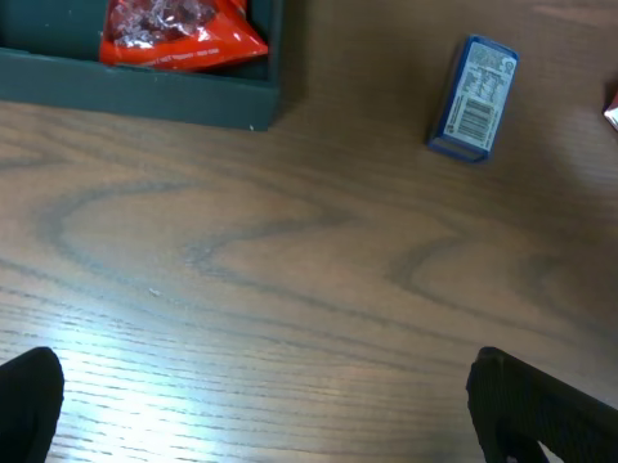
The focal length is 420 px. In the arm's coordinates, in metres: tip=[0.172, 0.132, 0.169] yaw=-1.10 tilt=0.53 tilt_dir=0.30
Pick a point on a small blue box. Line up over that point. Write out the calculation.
Small blue box: at (464, 134)
Spot straight below the gripper: (237, 308)
Gap right in the picture ≈ 0.146 m
Gap up in the picture ≈ 0.115 m
Picture right, in the arm's axes = (cos(yaw), sin(yaw)) = (cos(-1.10), sin(-1.10)) = (0.454, -0.891)
Picture up, in the arm's axes = (-sin(yaw), cos(yaw)) = (0.891, 0.454)
Move = gap right × picture right + gap up × picture up = 0.146 × (0.454, -0.891) + 0.115 × (0.891, 0.454) = (0.169, -0.078) m
Goal = tip + move = (0.172, 0.132) + (0.169, -0.078) = (0.341, 0.054) m
Length of the move = √(0.169² + (-0.078)²) = 0.186 m
Lined up to begin with (within 0.02 m)? 0.186 ≥ 0.02, so no
